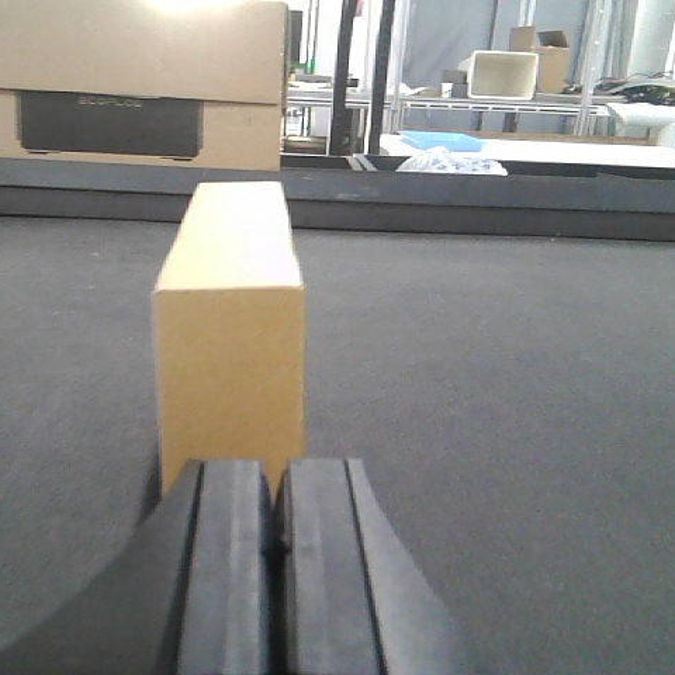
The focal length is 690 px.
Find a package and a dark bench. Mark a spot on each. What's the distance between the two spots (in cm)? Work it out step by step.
Package: pixel (229, 338), depth ≈ 25.8 cm
Dark bench: pixel (530, 421), depth ≈ 47.8 cm
Difference across the image ≈ 20.6 cm
Depth difference = 47.8 - 25.8 = 22.0 cm
Distance = √(difference across the image² + depth difference²) = √(20.6² + 22.0²) = 30.1 cm
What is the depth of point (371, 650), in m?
0.080
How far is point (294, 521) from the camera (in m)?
0.104
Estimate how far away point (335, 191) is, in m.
0.946
